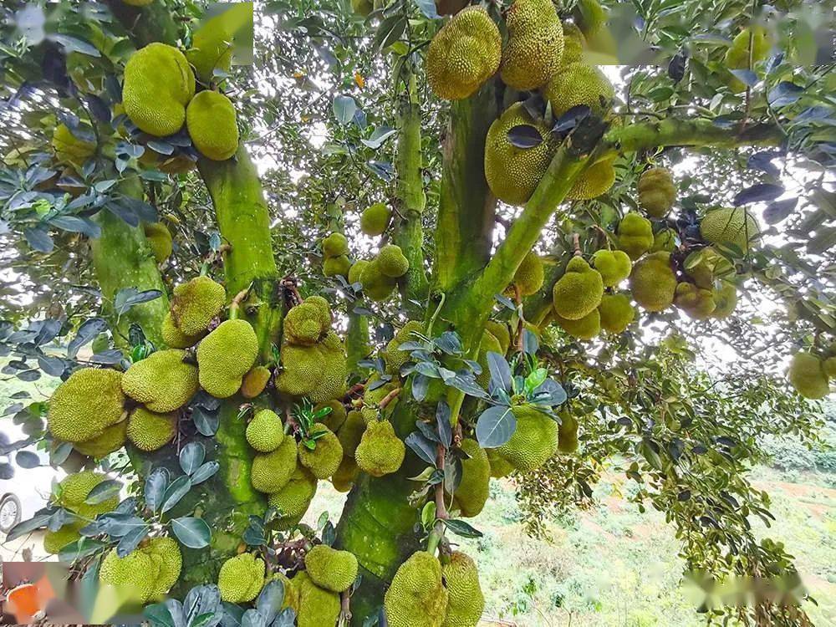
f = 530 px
Let me know whether the jackfruit at column 516, row 160 exceeds 0.5 meters in width. Yes or no?
No
Compute the depth of the jackfruit at column 516, row 160 in camera coordinates. In metres, please. Leave out the unit.
1.72
The cluster of jackfruit at column 144, row 569 — how long is it? In metres, please. Leave out the unit.
0.30
Distance of the cluster of jackfruit at column 144, row 569 from the lens? In metres, please. Leave out the unit.
1.86
